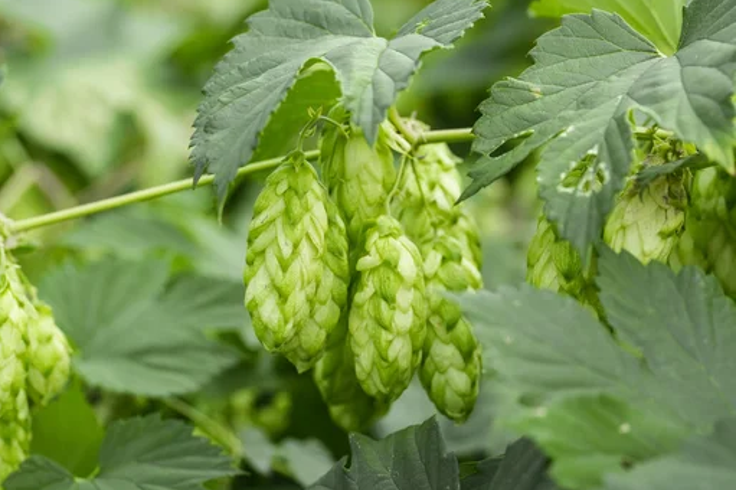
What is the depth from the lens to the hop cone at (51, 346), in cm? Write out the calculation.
Edges: (49, 306), (43, 405)
True size across the line of sight ≈ 2.1 cm
Apparent size = √((49 − 43)² + (405 − 306)²) = 99 px
Focal length ≈ 3430 px
Depth = focal length × true size / apparent size = 3430 × 2.1 / 99 = 72.8 cm
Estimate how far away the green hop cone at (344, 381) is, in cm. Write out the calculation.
Edges: (337, 328), (383, 415)
True size across the line of sight ≈ 2.1 cm
Apparent size = √((383 − 337)² + (415 − 328)²) = 98 px
Depth = focal length × true size / apparent size = 3430 × 2.1 / 98 = 73.5 cm
